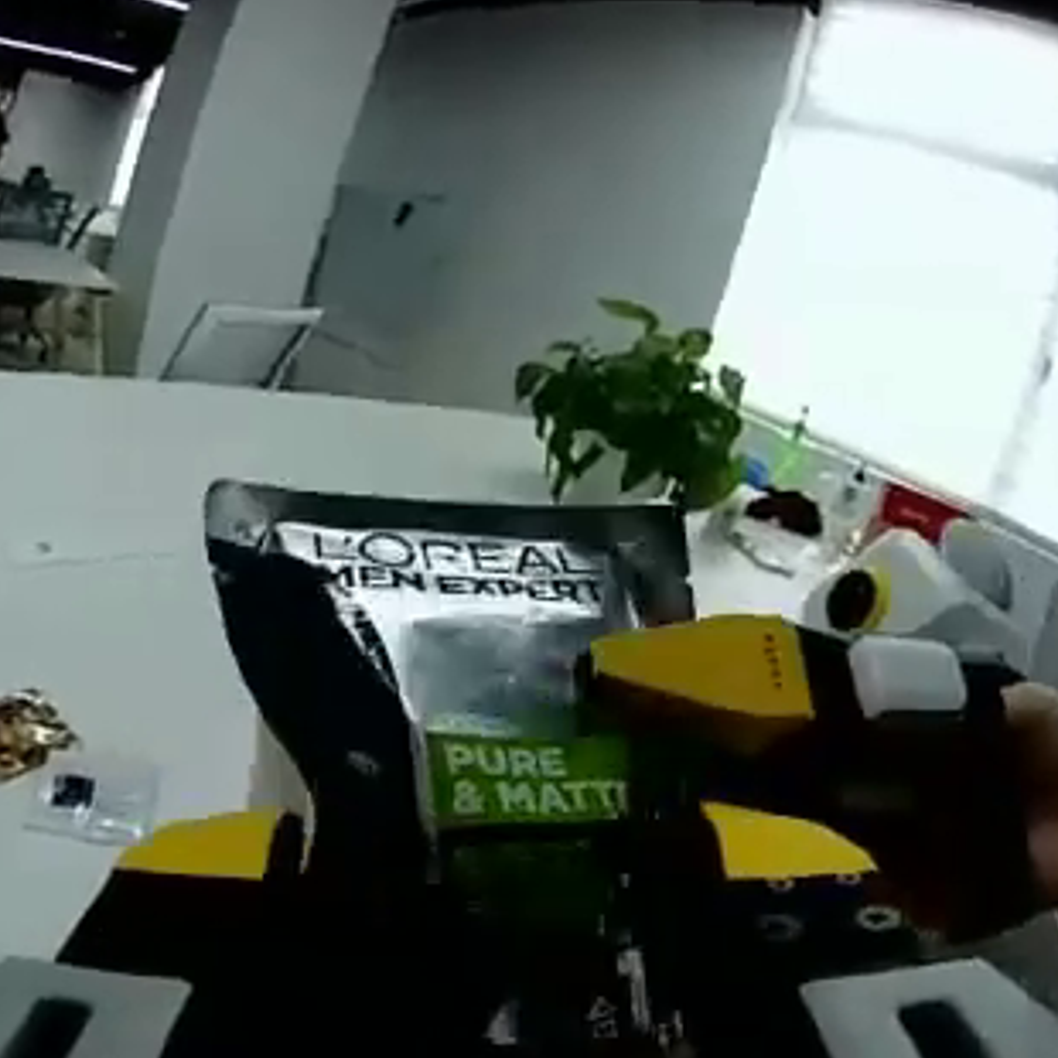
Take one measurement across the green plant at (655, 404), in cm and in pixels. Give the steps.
Actual span ≈ 34.6 cm
Endpoints: (527, 404), (738, 404)
Span in the image = 738 - 527 = 211 px
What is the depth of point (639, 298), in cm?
280.0
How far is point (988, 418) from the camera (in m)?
2.000
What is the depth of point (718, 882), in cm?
8.2
